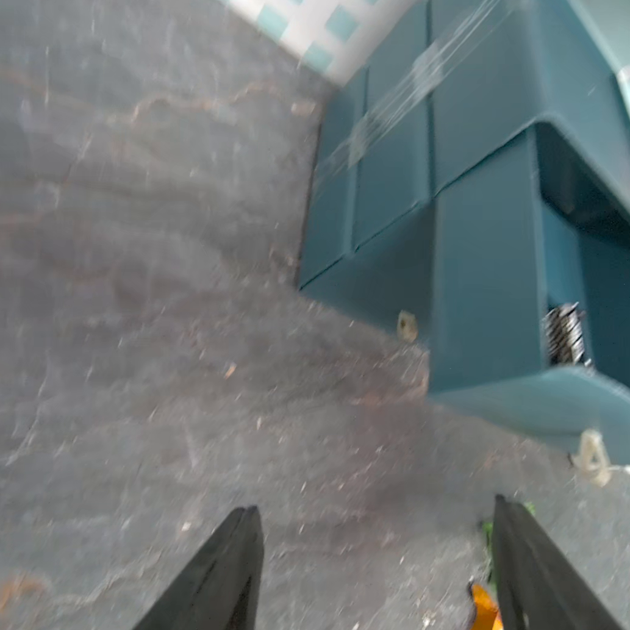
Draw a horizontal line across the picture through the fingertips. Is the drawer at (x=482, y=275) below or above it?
above
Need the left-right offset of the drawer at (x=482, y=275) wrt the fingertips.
5.0 centimeters to the right
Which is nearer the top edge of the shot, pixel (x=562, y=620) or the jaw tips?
the jaw tips
